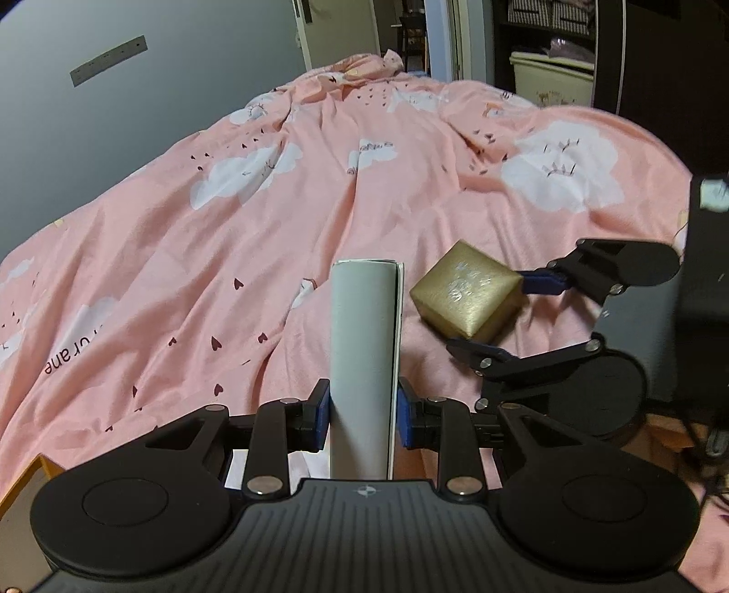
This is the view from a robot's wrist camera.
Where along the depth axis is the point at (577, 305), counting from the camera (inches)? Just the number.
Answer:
8.6
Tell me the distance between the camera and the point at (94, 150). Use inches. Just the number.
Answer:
45.4
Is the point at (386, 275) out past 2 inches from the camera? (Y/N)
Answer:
Y
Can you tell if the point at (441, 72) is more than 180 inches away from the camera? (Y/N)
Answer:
N
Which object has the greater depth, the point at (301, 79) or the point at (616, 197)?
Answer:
point at (301, 79)
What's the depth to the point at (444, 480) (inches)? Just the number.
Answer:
2.5
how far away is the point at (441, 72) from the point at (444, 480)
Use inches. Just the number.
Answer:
139.1
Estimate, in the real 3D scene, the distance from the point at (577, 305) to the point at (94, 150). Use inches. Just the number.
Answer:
76.3
